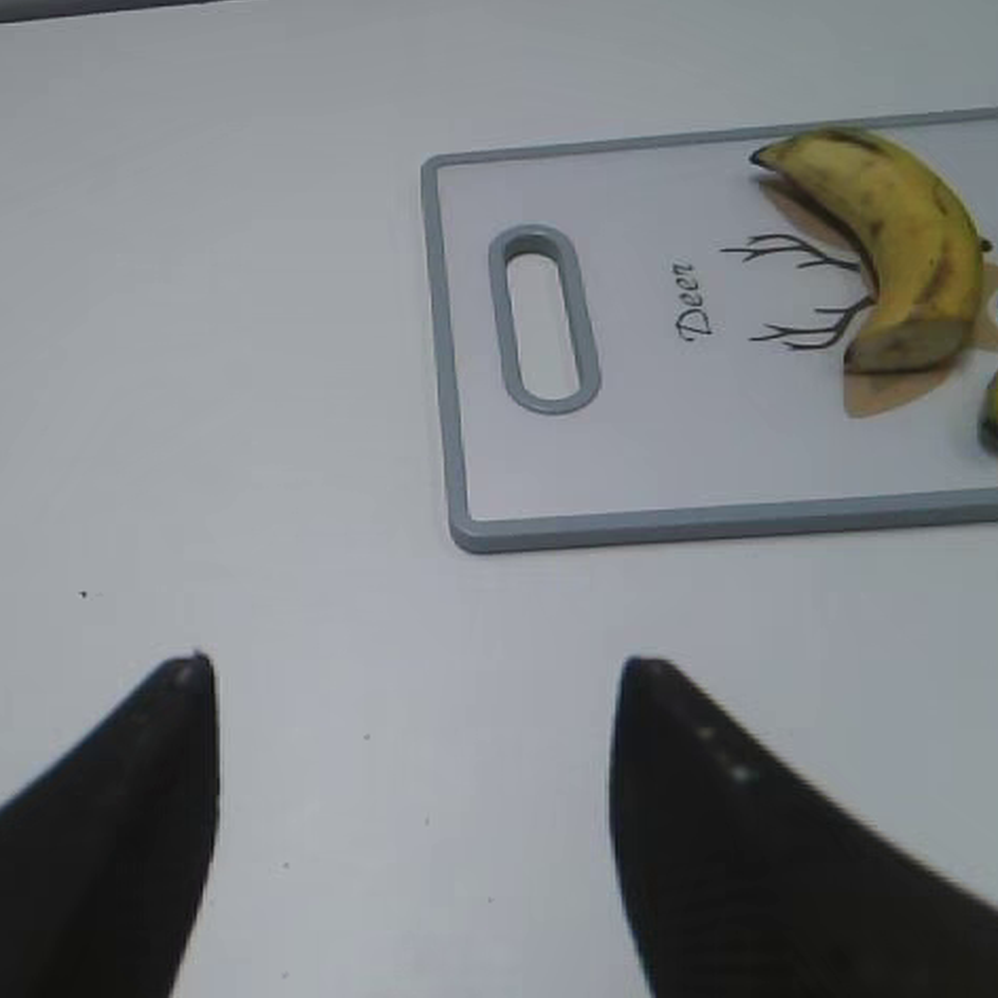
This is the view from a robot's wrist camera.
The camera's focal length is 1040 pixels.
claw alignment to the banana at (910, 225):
0.202 meters to the right / 0.014 meters up
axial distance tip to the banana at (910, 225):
0.323 meters
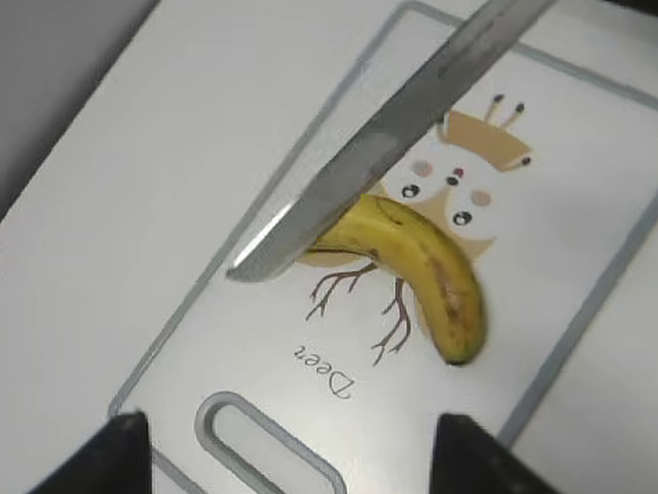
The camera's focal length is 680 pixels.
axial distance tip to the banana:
0.285 meters
